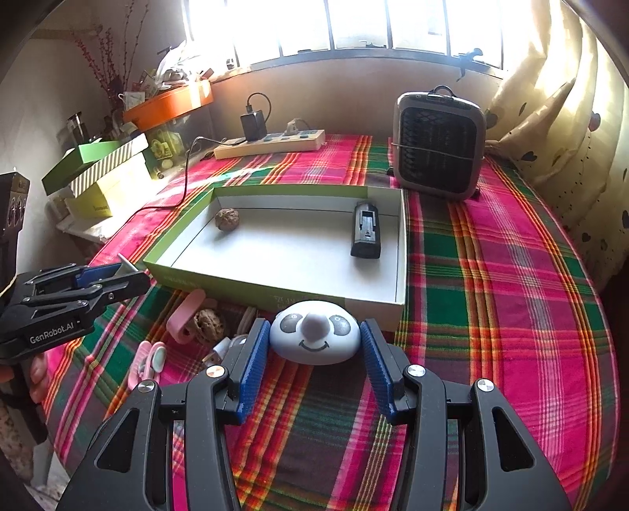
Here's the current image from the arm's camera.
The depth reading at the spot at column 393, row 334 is 16 centimetres.
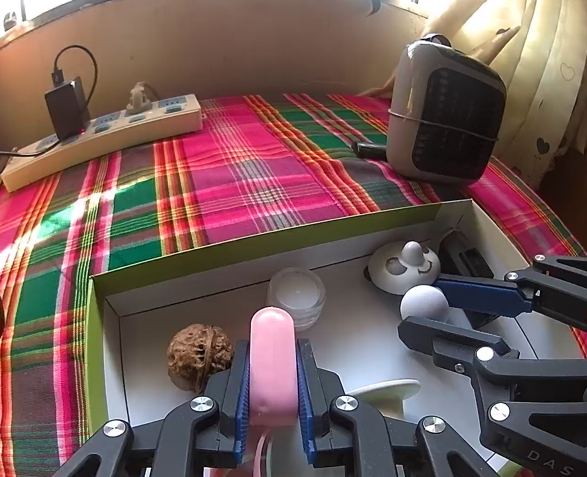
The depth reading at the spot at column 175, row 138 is 27 centimetres.
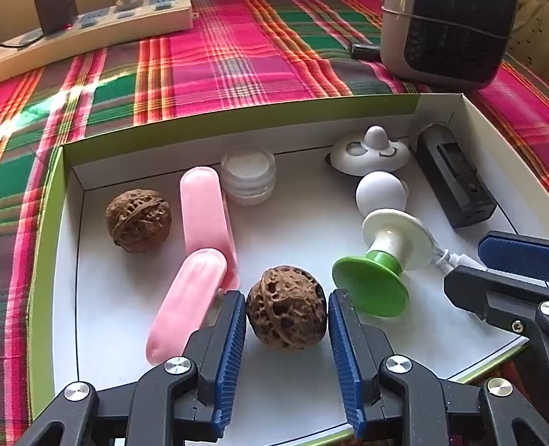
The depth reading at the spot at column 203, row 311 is 11 centimetres.
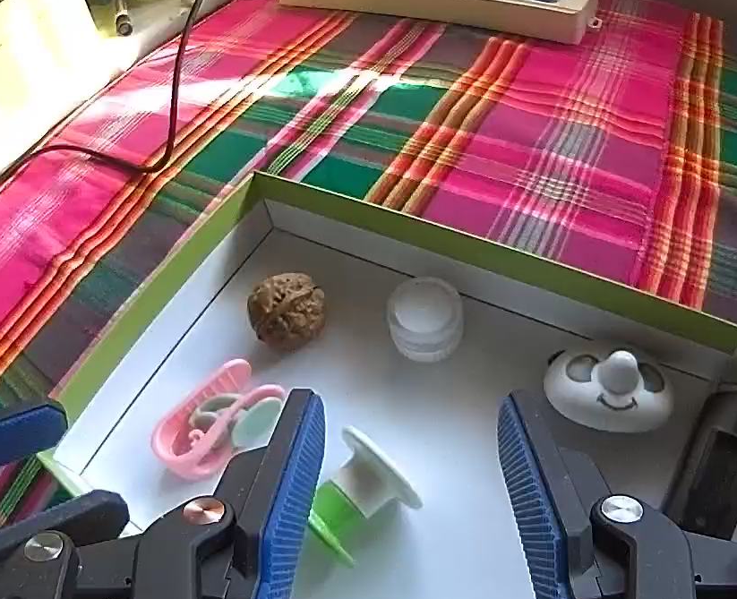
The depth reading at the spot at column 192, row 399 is 19 centimetres.
